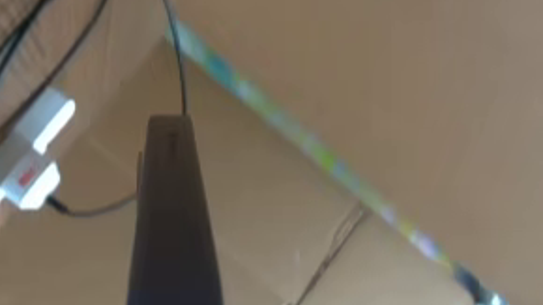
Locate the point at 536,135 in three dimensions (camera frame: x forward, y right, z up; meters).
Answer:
(0.652, 0.261, 0.016)

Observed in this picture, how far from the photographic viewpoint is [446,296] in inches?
43.25

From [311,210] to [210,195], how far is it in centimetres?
17.6

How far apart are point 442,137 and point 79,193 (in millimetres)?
541

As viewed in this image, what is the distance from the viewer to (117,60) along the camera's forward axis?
29.85 inches

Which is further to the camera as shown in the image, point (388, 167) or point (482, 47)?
point (388, 167)

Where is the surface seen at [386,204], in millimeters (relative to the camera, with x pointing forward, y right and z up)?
(1049, 187, -88)

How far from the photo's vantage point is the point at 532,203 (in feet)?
2.504

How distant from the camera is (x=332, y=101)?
0.862 m

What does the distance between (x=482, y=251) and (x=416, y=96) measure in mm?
353

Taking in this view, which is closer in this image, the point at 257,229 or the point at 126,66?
the point at 126,66

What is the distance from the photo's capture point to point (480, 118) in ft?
2.260

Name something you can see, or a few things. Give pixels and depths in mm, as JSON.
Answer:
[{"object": "phone", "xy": [178, 216], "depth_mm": 87}]

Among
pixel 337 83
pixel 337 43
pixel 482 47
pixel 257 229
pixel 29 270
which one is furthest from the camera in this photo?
pixel 257 229

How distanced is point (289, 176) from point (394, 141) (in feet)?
0.803

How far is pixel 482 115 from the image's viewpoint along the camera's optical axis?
68.0 cm

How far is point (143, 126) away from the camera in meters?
0.982

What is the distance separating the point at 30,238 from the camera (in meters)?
0.903
